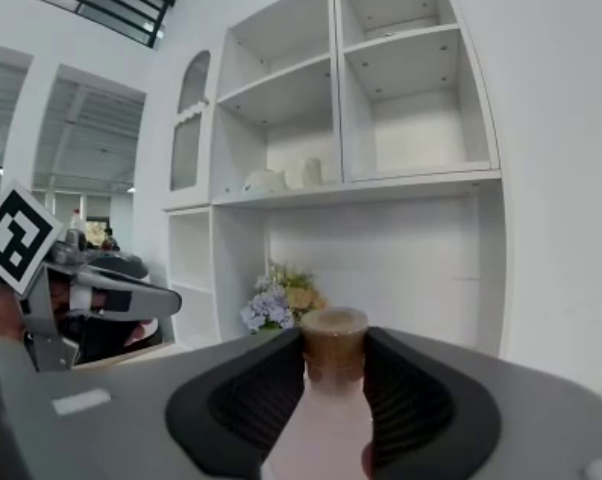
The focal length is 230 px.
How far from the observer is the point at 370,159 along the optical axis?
549mm

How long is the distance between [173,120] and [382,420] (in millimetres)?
993

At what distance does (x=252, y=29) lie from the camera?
0.598 m

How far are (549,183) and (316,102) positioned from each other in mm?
706

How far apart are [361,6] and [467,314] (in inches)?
38.14

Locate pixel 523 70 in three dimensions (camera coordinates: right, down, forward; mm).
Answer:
(596, -466, 346)

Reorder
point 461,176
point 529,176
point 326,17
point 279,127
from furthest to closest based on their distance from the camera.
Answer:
point 279,127 → point 326,17 → point 529,176 → point 461,176

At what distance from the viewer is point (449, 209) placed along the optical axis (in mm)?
531

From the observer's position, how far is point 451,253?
53.8cm

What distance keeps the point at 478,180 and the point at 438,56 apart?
323 mm

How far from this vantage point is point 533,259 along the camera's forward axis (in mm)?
404

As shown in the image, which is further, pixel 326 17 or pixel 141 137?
pixel 141 137

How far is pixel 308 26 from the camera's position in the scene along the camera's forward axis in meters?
0.580

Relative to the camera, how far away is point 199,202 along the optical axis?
0.665 meters

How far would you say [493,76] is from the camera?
397 mm

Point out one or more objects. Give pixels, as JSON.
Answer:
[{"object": "small container", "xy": [316, 445]}]

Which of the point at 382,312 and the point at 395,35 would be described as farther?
the point at 382,312

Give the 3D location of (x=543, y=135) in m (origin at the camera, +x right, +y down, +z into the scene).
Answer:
(0.616, -0.263, 0.353)
